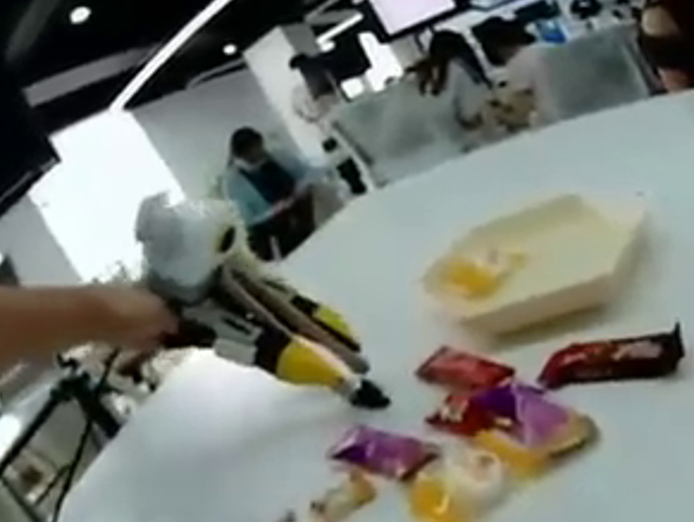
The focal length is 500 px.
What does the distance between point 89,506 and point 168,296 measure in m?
0.340

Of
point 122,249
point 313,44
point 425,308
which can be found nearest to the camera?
point 425,308

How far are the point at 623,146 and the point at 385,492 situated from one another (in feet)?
2.086

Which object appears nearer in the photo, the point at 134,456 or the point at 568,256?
the point at 568,256

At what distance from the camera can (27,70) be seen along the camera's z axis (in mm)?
3388

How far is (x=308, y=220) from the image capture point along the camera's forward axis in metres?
2.823

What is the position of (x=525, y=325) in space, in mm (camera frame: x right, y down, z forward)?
(137, 47, 369)

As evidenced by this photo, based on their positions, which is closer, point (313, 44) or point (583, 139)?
point (583, 139)

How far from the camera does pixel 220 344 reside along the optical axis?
14.44 inches

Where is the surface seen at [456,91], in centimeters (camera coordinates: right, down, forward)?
(42.6, -71.3, 197.4)

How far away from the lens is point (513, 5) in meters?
5.009

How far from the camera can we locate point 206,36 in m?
5.113

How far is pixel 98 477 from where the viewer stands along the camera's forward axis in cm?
57.2

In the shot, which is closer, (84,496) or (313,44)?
(84,496)

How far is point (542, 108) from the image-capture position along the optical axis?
6.198ft

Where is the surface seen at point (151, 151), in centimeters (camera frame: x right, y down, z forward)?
(-205.0, -123.1, 500.3)

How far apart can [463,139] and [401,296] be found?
5.291 ft

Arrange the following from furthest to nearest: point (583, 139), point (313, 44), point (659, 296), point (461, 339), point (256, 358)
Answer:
point (313, 44)
point (583, 139)
point (461, 339)
point (256, 358)
point (659, 296)

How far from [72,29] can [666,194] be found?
4353 millimetres

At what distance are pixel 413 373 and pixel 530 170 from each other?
50.3cm

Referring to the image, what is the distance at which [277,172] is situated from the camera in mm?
2722

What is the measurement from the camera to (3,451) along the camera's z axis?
65.1 centimetres

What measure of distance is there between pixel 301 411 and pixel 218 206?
0.642 feet
